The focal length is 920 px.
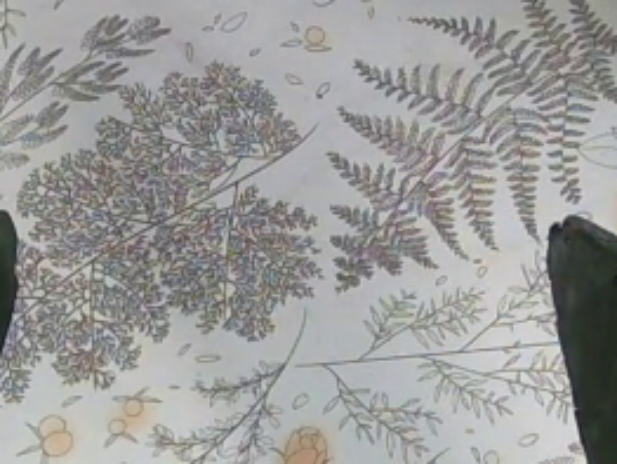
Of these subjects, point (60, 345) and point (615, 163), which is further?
point (615, 163)

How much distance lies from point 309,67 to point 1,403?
0.172m

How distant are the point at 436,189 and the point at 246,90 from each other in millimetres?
85

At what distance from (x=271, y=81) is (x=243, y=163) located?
3.4 cm

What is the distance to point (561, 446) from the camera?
0.377m

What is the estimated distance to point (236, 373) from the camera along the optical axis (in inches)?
14.12

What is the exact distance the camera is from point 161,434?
35.6cm

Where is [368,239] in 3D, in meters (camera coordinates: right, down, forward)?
(0.023, 0.002, 0.363)

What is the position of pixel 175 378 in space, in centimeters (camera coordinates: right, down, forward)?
(-5.1, 5.4, 35.6)

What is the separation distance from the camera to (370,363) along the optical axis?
36.5 centimetres

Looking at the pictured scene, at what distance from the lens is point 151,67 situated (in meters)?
0.349

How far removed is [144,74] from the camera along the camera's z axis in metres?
0.348

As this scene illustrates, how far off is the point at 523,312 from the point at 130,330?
0.154 metres

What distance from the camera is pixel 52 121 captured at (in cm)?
34.5

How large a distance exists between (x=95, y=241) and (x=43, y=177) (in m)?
0.031

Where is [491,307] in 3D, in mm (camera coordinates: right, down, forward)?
(72, 29, 371)

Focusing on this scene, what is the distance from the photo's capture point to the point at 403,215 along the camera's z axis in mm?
364

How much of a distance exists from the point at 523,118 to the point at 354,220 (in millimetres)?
80

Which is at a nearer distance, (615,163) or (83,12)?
(83,12)

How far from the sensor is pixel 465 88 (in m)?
0.365
